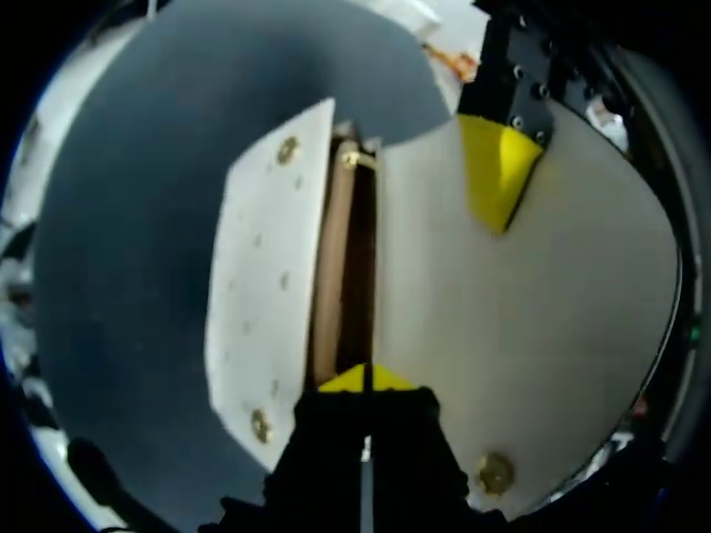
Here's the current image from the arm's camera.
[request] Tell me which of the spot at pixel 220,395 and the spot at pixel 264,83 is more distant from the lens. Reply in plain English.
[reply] Farther: the spot at pixel 264,83
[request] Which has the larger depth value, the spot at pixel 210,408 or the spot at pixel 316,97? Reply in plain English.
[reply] Farther: the spot at pixel 316,97
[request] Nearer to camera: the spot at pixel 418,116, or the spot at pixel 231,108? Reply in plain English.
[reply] Closer: the spot at pixel 231,108
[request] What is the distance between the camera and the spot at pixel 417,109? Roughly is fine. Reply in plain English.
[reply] Maybe 14 in.
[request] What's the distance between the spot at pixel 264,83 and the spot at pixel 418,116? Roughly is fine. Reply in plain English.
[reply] Approximately 11 in.
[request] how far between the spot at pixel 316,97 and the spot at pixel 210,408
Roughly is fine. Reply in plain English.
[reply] Close to 15 in.
